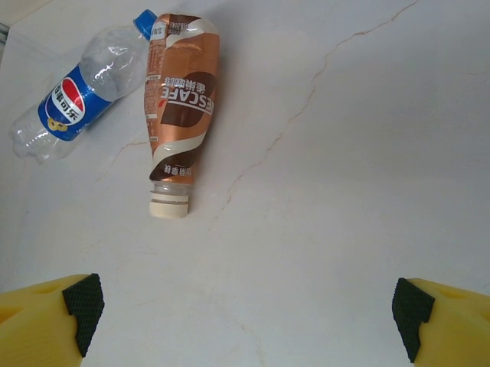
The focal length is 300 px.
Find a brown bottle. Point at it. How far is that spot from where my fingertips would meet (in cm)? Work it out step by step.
Where the fingertips would meet: pixel (247, 290), depth: about 9.4 cm
Brown bottle: pixel (178, 107), depth: about 23.4 cm
Ahead = object depth - fingertip depth = 23.4 - 9.4 = 14.0 cm
Right of the fingertips: about -5.2 cm
Down from the fingertips: about -9.3 cm
Distance = sqrt(ahead^2 + right^2 + down^2) = sqrt(14.0^2 + (-5.2)^2 + (-9.3)^2) = 17.6 cm
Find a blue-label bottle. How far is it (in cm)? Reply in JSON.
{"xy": [73, 103], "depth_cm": 31.6}
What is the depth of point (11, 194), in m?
0.446
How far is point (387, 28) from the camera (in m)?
0.211
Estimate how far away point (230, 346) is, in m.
0.222
